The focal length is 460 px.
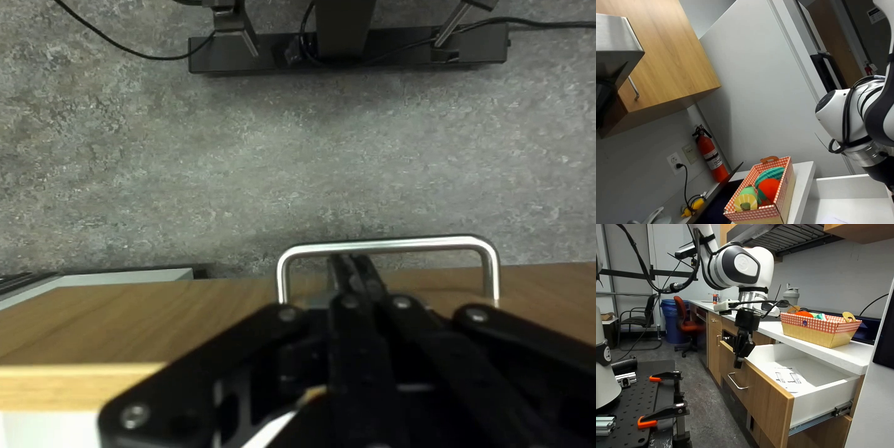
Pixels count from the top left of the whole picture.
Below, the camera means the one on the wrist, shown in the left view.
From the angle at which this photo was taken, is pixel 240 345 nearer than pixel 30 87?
Yes

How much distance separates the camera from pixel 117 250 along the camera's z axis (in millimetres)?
1037

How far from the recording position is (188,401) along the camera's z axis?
0.292ft

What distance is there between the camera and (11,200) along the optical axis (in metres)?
1.052

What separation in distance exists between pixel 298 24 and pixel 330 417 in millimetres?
983

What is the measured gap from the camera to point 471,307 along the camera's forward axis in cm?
12.7

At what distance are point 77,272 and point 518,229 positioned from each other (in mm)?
981

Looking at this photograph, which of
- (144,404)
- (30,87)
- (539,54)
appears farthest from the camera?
(30,87)

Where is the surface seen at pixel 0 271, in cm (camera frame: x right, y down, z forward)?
(-73.0, 11.7, 106.8)

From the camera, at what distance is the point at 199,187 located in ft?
3.321

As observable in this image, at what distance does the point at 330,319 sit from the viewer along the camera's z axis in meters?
0.121

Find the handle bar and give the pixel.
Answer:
[392,245]

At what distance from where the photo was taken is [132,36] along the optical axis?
3.268 feet

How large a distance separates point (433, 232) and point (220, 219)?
459 millimetres

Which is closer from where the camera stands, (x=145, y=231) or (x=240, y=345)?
(x=240, y=345)

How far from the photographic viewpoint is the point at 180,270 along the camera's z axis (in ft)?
2.889

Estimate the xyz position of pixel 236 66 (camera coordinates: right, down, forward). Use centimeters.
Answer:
(-12.8, -32.5, 93.3)

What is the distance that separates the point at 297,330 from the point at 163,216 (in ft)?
3.145
